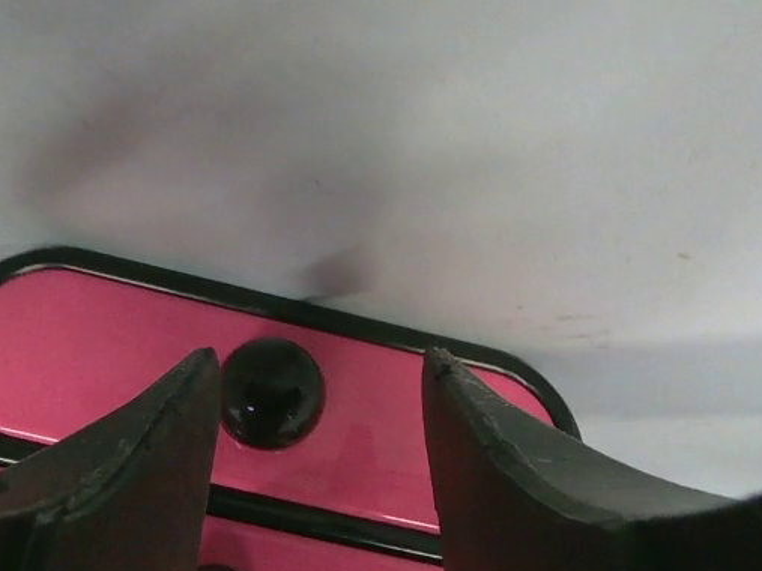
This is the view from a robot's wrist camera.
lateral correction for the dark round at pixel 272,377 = left by 1.3 cm
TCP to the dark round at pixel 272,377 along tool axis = 1.2 cm
